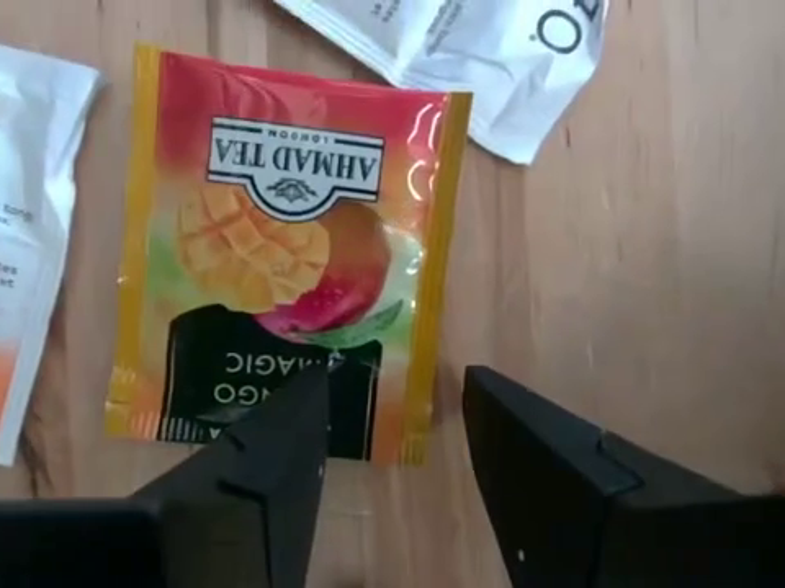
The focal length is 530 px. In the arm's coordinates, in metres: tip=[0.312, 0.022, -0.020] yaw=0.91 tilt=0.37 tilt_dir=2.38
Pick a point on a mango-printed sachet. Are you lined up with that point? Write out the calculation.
Mango-printed sachet: pixel (287, 245)
Going straight down, the gripper lands at: (407, 385)
Gap right in the picture ~ -0.024 m
Gap up in the picture ~ 0.028 m
Picture right, in the arm's axes = (cos(yaw), sin(yaw)) = (cos(0.91), sin(0.91)) = (0.614, 0.790)
Picture up, in the arm's axes = (-sin(yaw), cos(yaw)) = (-0.790, 0.614)
Move = gap right * picture right + gap up * picture up = -0.024 * (0.614, 0.790) + 0.028 * (-0.790, 0.614) = (-0.037, -0.002) m
New position = tip + move = (0.312, 0.022) + (-0.037, -0.002) = (0.275, 0.020) m
Distance to move = sqrt((-0.037)**2 + (-0.002)**2) = 0.037 m
Lined up (within 0.02 m)? 0.037 >= 0.02, so no
